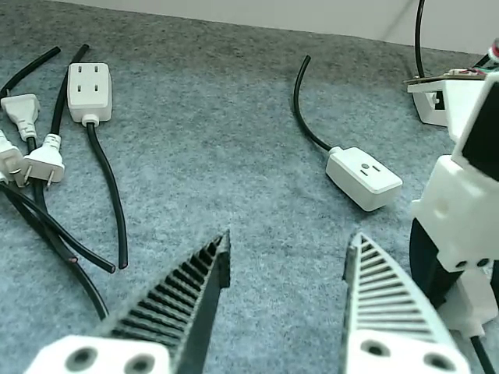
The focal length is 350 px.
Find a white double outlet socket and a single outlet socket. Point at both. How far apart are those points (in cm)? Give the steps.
White double outlet socket: pixel (87, 92), depth ≈ 26.4 cm
Single outlet socket: pixel (363, 178), depth ≈ 24.0 cm
Offset in the image plane ≈ 20.9 cm
Depth offset = 26.4 − 24.0 = 2.4 cm
Distance = √(offset in the image plane² + depth offset²) = √(20.9² + 2.4²) = 21.0 cm
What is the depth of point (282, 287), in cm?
20.5
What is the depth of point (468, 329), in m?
0.189
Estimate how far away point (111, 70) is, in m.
0.317
